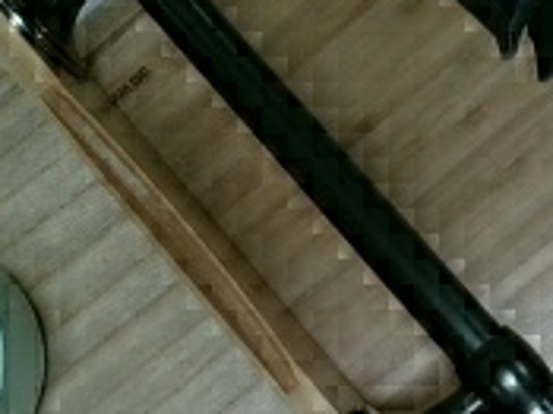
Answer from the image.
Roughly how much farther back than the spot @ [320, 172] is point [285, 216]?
0.070 m
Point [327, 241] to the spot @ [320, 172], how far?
0.071 m
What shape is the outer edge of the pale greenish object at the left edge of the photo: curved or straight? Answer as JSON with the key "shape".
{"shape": "curved"}
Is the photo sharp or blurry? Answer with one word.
Blurry
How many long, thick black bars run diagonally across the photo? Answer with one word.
One
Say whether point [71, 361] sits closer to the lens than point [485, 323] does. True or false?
false
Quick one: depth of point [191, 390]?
0.413 m
